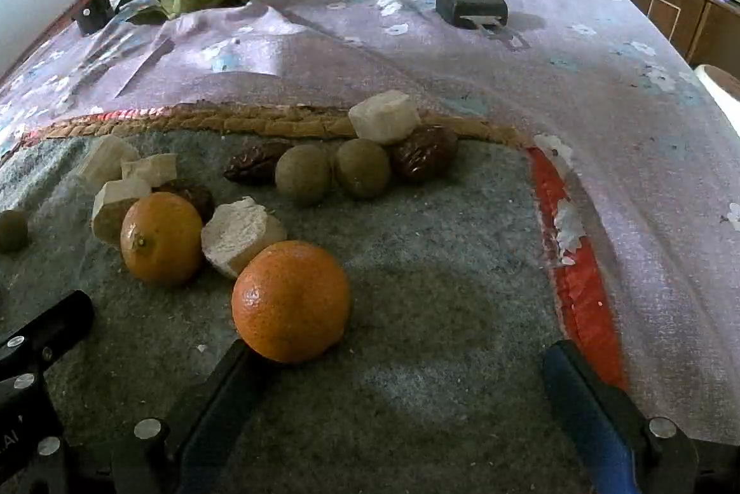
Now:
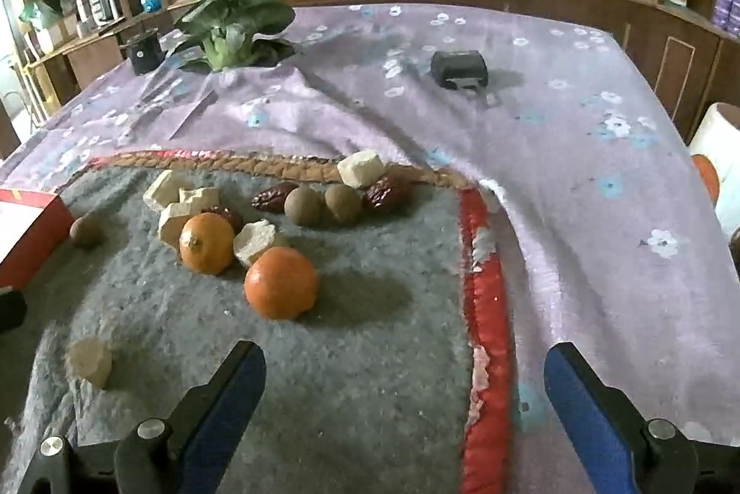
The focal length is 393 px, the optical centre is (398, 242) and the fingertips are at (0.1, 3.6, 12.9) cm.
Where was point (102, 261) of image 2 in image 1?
[29, 270]
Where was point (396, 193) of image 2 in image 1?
[440, 152]
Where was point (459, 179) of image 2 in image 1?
[516, 133]
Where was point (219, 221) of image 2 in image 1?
[177, 204]
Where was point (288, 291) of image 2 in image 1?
[308, 317]
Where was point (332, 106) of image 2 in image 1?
[323, 42]
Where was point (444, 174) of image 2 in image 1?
[494, 126]
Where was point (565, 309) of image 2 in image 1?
[676, 309]
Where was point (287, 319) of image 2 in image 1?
[303, 359]
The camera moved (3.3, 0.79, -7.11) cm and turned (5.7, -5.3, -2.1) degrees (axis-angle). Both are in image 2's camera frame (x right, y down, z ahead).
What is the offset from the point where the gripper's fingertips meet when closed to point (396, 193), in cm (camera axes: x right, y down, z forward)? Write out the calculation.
Same point in image 1: (440, 152)
Lens distortion: small
Without the rotation = (440, 152) rotated by (-5.7, 5.3, 2.1) degrees = (479, 194)
Disparity in x = 479 - 396 = 83 px
Pixels from centre = 479 - 398 = 81 px
Depth = (focal length * move right - pixels from centre * move ahead) / disparity = (393 * 3.3 - 81 * (-7.11)) / 83 = (1296.9 - (-575.91)) / 83 = 1872.81 / 83 = 22.6 cm
Right of the camera = (x - centre x) * depth / focal length = (396 - 398) * 22.6 / 393 = -0.1 cm
Down from the camera = (y - centre y) * depth / focal length = (193 - 242) * 22.6 / 393 = -2.8 cm
Offset = (right, down, depth) - fingertips = (-0.1, -2.8, 22.6) - (0.1, 3.6, 12.9) = (-0.2, -6.4, 9.7) cm
Would closing now pinch that exact spot? no
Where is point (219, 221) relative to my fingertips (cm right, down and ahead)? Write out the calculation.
Same point in image 1: (177, 204)
Lens distortion: too large to triangulate
Estimated depth: about 20.0 cm
Right of the camera: about -9.8 cm
Down from the camera: about -1.2 cm
Offset = (right, down, depth) - fingertips = (-9.8, -1.2, 20.0) - (0.1, 3.6, 12.9) = (-9.9, -4.8, 7.1) cm
Would closing now pinch that exact spot? no
